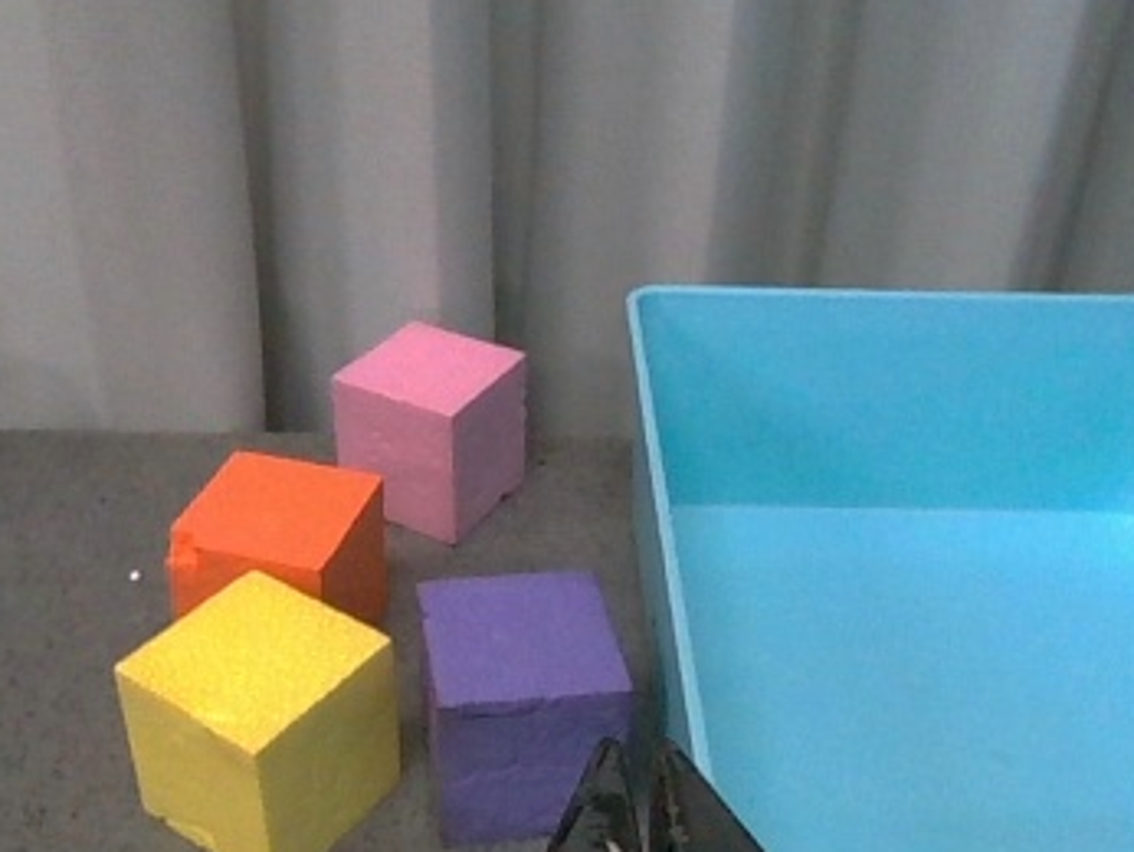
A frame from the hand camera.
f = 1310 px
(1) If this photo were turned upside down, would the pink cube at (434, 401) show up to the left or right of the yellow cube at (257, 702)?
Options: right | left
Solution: left
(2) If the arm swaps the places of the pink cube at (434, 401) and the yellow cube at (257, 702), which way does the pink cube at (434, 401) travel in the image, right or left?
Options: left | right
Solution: left
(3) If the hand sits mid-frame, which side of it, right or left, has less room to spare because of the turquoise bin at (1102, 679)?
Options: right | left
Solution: right
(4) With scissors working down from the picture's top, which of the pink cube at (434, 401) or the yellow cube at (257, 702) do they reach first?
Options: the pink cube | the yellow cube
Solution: the pink cube
